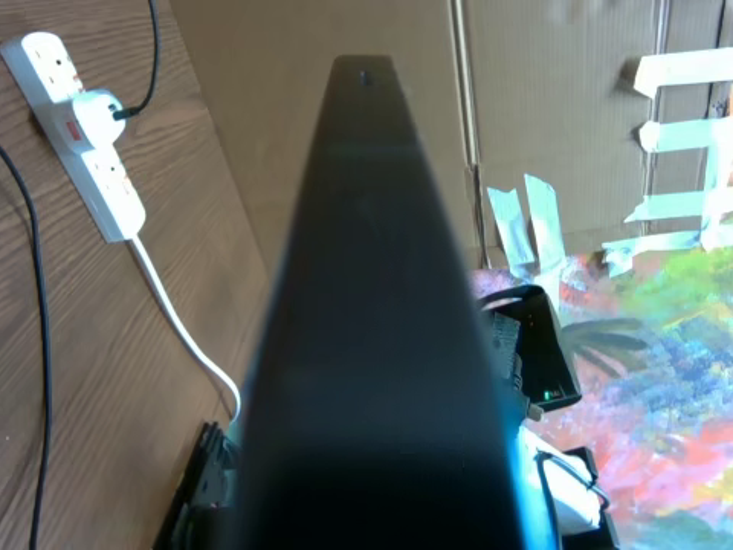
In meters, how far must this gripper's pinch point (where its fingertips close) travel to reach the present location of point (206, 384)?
0.660

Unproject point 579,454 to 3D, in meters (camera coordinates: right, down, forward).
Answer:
(0.214, 0.180, 0.496)

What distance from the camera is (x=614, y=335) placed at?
1.107 meters

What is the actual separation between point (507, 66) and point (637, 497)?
1.276 metres

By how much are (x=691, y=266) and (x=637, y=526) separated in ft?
3.054

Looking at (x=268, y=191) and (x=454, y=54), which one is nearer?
(x=454, y=54)

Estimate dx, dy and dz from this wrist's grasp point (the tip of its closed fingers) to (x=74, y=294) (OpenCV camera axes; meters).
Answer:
(-0.283, -0.015, 0.384)

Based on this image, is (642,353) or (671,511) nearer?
(642,353)

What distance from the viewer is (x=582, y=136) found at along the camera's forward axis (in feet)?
2.842

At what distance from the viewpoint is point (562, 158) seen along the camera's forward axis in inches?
34.99

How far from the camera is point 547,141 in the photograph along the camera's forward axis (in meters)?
0.872

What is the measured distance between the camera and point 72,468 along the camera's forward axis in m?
0.442

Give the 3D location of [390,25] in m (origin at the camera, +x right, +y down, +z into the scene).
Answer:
(0.037, -0.394, 0.780)

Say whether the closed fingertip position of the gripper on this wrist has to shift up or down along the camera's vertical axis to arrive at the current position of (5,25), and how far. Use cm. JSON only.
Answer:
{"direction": "up", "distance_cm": 26.0}

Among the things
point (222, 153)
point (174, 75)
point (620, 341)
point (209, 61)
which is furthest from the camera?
point (620, 341)

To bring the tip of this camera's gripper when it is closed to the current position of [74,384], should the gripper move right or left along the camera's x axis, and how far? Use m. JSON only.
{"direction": "left", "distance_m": 0.272}

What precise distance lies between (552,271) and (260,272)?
59.1 cm

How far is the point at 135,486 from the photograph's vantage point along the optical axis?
52.1cm

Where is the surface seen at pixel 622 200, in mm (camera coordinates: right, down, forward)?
(482, -140, 930)

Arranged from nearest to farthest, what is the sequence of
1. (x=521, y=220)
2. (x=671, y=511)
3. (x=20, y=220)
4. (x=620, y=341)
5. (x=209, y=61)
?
(x=20, y=220)
(x=209, y=61)
(x=521, y=220)
(x=620, y=341)
(x=671, y=511)

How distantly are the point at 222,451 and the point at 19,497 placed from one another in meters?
0.317

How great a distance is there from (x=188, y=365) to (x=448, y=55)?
0.619m

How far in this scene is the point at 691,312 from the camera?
1.065 meters

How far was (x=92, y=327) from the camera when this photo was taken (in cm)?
49.6

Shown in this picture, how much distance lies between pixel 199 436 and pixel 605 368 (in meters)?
0.931

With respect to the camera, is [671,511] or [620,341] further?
[671,511]

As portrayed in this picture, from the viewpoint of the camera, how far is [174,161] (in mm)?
714
